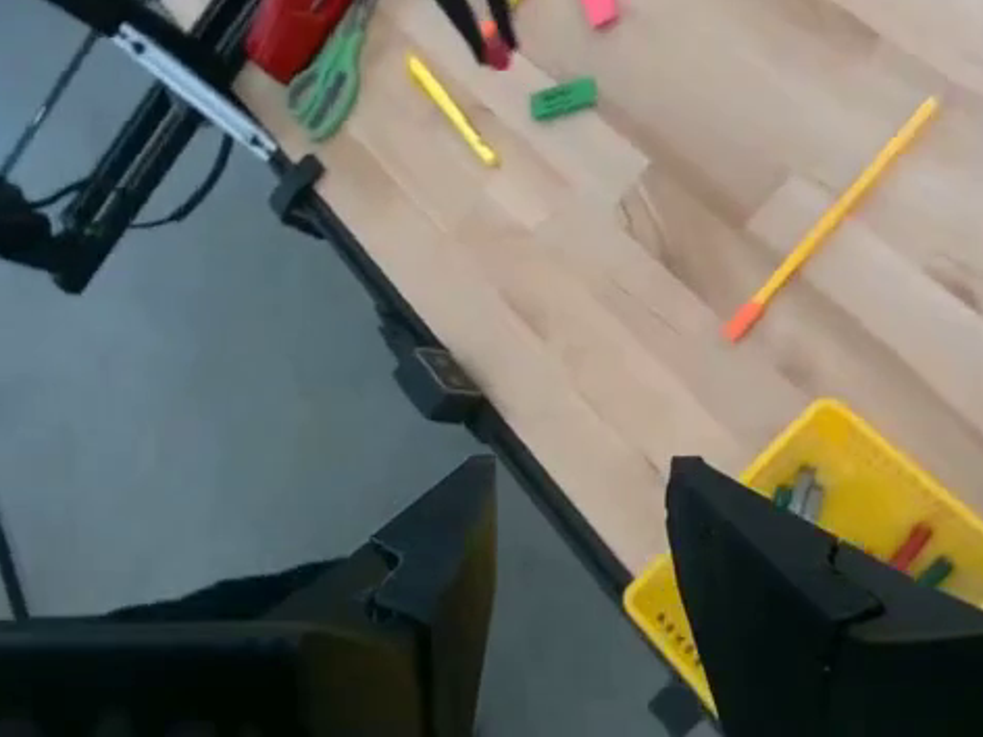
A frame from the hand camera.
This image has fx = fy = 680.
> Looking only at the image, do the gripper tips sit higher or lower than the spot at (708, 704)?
Higher.
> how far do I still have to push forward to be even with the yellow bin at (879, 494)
About 21.8 centimeters.
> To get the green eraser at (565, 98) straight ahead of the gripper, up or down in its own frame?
Up.
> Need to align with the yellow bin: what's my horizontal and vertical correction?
Right by 17.9 centimeters, then down by 13.4 centimeters.
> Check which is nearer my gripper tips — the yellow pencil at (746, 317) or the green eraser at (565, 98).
The yellow pencil.
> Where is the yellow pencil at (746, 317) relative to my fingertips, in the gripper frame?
Right by 12.2 centimeters, then down by 5.8 centimeters, then forward by 29.3 centimeters.
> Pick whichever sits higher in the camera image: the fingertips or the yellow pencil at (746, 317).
The yellow pencil at (746, 317).
